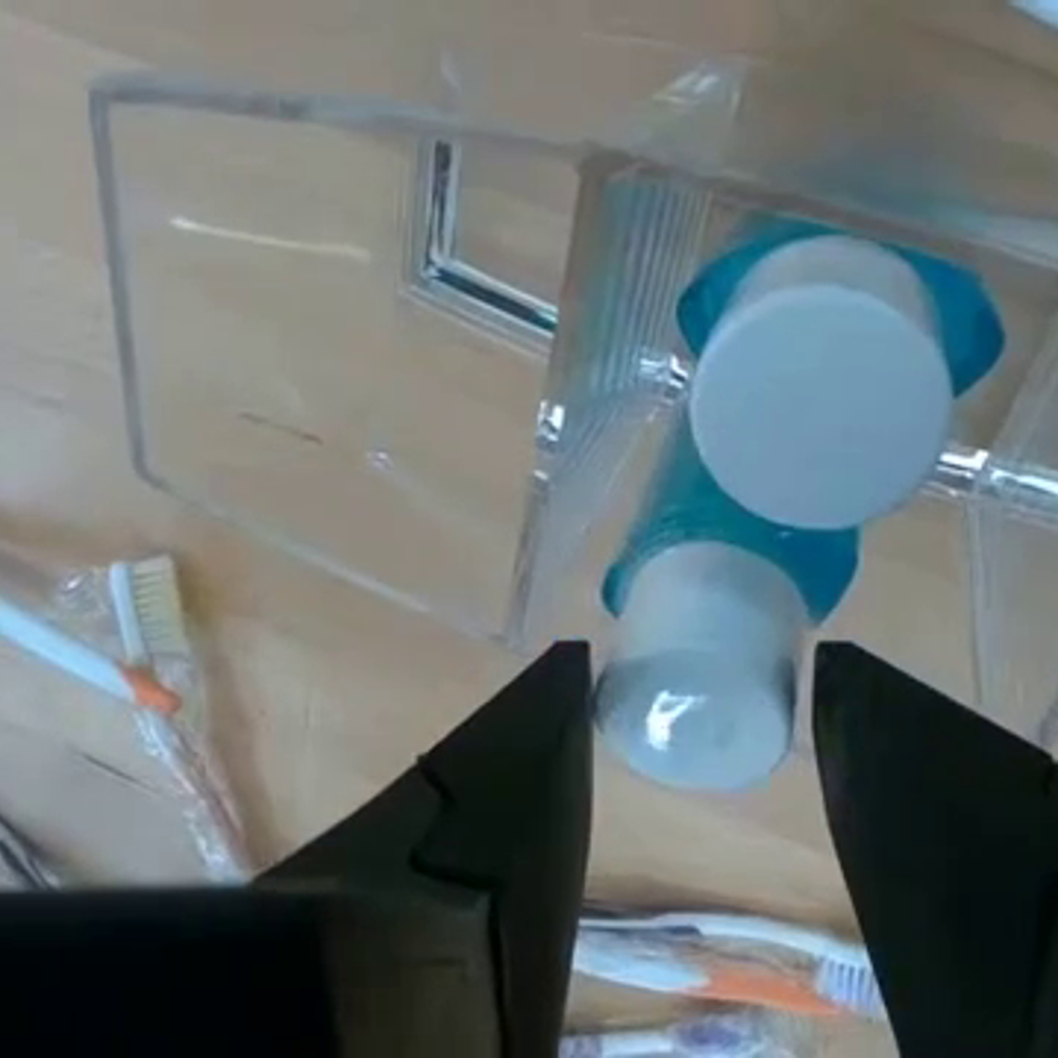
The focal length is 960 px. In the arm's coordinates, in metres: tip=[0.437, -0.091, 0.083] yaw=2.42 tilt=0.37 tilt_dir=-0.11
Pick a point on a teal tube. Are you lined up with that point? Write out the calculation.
Teal tube: at (700, 559)
Spot straight below the gripper: (717, 685)
Gap right in the image: about -0.003 m
Gap up in the image: about 0.015 m
Image right, in the arm's axes = (cos(yaw), sin(yaw)) = (cos(2.42), sin(2.42)) = (-0.751, 0.661)
Image up, in the arm's axes = (-sin(yaw), cos(yaw)) = (-0.661, -0.751)
Move = gap right * image right + gap up * image up = -0.003 * (-0.751, 0.661) + 0.015 * (-0.661, -0.751) = (-0.008, -0.013) m
New position = tip + move = (0.437, -0.091) + (-0.008, -0.013) = (0.429, -0.104) m
Length of the move = sqrt((-0.008)^2 + (-0.013)^2) = 0.015 m
Lined up (within 0.02 m)? 0.015 < 0.02, so yes
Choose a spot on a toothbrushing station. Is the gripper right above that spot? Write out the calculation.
Toothbrushing station: at (292, 351)
Spot straight below the gripper: (717, 685)
Gap right in the image: about -0.114 m
Gap up in the image: about -0.007 m (measured in the arm's xy plane; from this camera angle, the point appears above the landing spot)
Image right, in the arm's axes = (cos(yaw), sin(yaw)) = (cos(2.42), sin(2.42)) = (-0.751, 0.661)
Image up, in the arm's axes = (-sin(yaw), cos(yaw)) = (-0.661, -0.751)
Move = gap right * image right + gap up * image up = -0.114 * (-0.751, 0.661) + (-0.007) * (-0.661, -0.751) = (0.090, -0.070) m
New position = tip + move = (0.437, -0.091) + (0.090, -0.070) = (0.527, -0.161) m
Length of the move = sqrt(0.090^2 + (-0.070)^2) = 0.114 m
Lined up (within 0.02 m)? 0.114 >= 0.02, so no
